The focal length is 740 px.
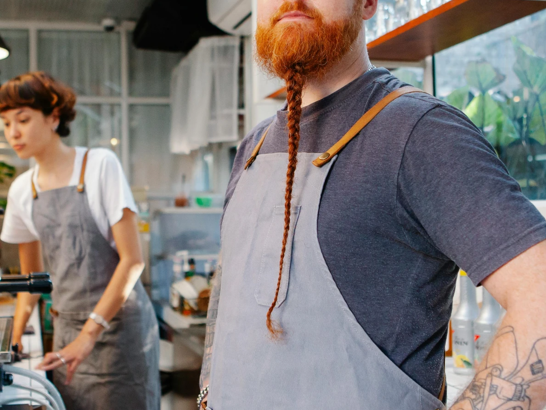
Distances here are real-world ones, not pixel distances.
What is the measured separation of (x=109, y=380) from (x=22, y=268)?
2.13 feet

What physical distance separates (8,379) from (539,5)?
5.12 feet

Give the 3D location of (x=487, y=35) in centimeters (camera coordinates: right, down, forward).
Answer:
(66, -53, 235)

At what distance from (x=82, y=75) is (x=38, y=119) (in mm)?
3919

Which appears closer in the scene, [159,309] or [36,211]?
[36,211]

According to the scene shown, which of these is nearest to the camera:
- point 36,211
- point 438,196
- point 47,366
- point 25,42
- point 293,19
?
point 438,196

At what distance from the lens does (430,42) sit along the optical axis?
90.6 inches

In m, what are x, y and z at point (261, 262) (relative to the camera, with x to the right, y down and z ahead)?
(-0.02, 0.08, 1.03)

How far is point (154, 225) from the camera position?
5005 millimetres

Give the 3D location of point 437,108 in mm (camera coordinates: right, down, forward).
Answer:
(202, -119, 931)

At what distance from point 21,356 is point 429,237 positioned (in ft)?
5.71

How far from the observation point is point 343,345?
94cm

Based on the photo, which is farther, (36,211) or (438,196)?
(36,211)

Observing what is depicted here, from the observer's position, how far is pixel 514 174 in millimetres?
2233

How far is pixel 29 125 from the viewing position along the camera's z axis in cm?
227

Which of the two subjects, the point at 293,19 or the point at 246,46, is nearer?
the point at 293,19

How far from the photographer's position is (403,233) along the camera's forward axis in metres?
0.93

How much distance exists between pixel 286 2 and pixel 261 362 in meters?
0.51

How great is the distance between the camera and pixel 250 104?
425cm

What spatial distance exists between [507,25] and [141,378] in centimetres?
151

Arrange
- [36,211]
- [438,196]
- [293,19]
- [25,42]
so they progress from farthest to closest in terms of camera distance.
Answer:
[25,42]
[36,211]
[293,19]
[438,196]

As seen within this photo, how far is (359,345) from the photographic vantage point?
0.93 metres

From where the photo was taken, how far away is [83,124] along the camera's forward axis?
19.6ft
